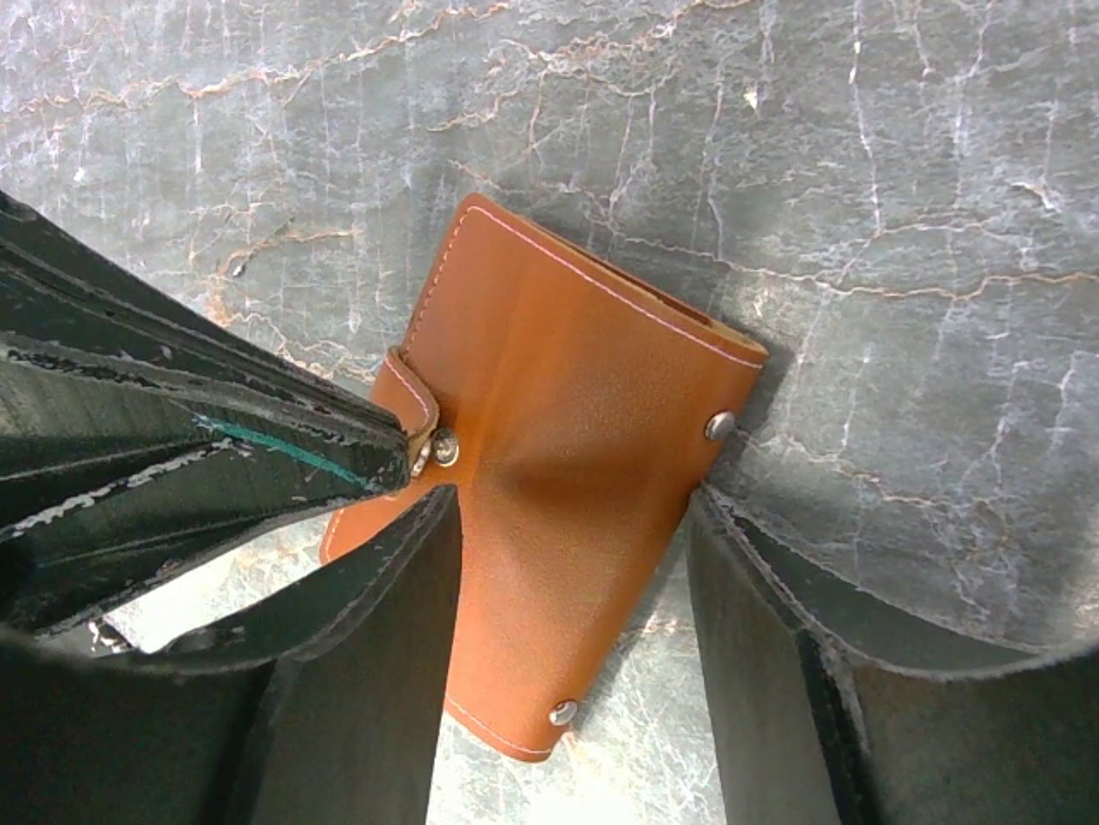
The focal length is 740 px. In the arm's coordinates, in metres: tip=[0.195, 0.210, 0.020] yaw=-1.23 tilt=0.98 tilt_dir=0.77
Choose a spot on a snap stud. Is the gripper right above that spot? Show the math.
Snap stud: pixel (445, 451)
Where the gripper would land: (578, 497)
Offset right in the picture ≈ -0.032 m
Offset up in the picture ≈ 0.008 m
Picture right, in the arm's axes = (cos(yaw), sin(yaw)) = (cos(-1.23), sin(-1.23)) = (0.334, -0.942)
Picture up, in the arm's axes = (-sin(yaw), cos(yaw)) = (0.942, 0.334)
Move = offset right * picture right + offset up * picture up = -0.032 * (0.334, -0.942) + 0.008 * (0.942, 0.334) = (-0.003, 0.033) m
Goal = tip + move = (0.195, 0.210) + (-0.003, 0.033) = (0.192, 0.243) m
Length of the move = sqrt((-0.003)^2 + 0.033^2) = 0.033 m
Lined up (within 0.02 m)? 0.033 >= 0.02, so no
